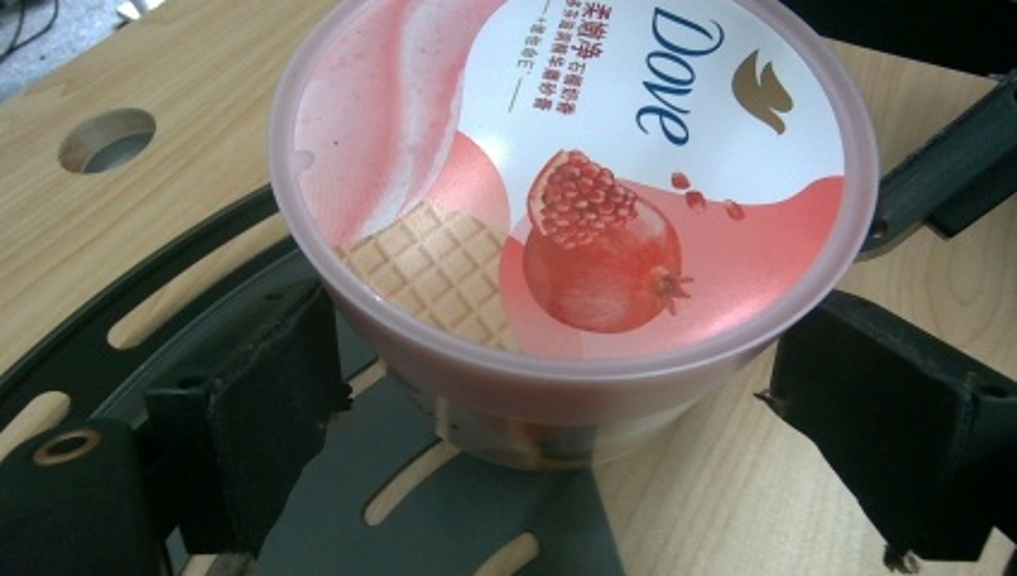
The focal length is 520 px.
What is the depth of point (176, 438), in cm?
6.2
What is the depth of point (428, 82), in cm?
8.0
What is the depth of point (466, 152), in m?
0.073
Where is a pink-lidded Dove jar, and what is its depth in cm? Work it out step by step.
Location: (576, 171)
Edge pixels: (293, 234), (864, 234)
Size in pixels = 864 − 293 = 571 px
True size ≈ 7.4 cm
Depth = focal length × true size / size in pixels = 520 × 7.4 / 571 = 6.7 cm
